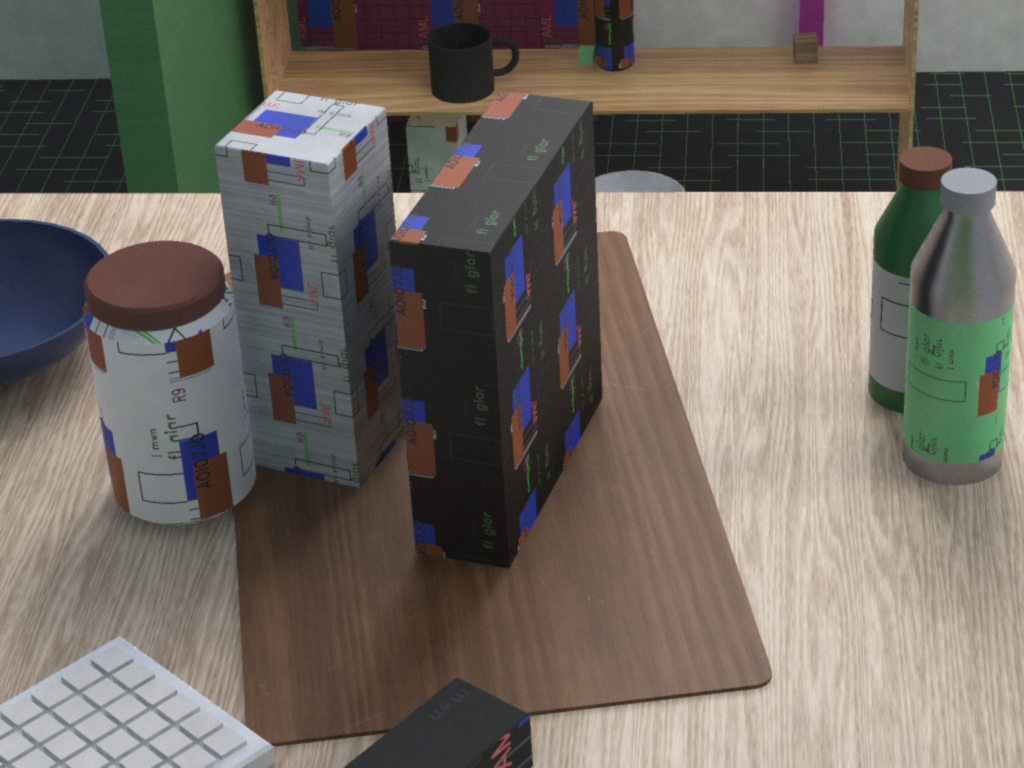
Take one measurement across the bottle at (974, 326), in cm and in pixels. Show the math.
Physical size ≈ 5.7 cm
Opposite edges: (908, 323), (1012, 329)
Size in pixels = √((1012 − 908)² + (329 − 323)²) = 104 px
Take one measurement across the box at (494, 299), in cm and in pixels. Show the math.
Physical size ≈ 25.8 cm
Opposite edges: (488, 107), (504, 567)
Size in pixels = √((504 − 488)² + (567 − 107)²) = 460 px
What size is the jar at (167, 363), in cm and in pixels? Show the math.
Physical size ≈ 16.2 cm
Opposite edges: (147, 242), (194, 522)
Size in pixels = √((194 − 147)² + (522 − 242)²) = 284 px
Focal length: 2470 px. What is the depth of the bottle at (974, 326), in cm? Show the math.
Distance = focal length × physical size / size in pixels = 2470 × 5.7 / 104 = 135.4 cm
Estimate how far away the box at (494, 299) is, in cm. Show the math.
Distance = focal length × physical size / size in pixels = 2470 × 25.8 / 460 = 138.5 cm
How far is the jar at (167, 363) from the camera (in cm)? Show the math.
Distance = focal length × physical size / size in pixels = 2470 × 16.2 / 284 = 140.9 cm
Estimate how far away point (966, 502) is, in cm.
140.9
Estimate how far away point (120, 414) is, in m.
1.382
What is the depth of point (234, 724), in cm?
125.7
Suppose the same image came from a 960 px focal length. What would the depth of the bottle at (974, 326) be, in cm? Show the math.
Distance = focal length × physical size / size in pixels = 960 × 5.7 / 104 = 52.6 cm
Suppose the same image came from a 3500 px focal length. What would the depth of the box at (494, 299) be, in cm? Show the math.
Distance = focal length × physical size / size in pixels = 3500 × 25.8 / 460 = 196.3 cm
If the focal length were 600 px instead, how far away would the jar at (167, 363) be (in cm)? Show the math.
Distance = focal length × physical size / size in pixels = 600 × 16.2 / 284 = 34.2 cm
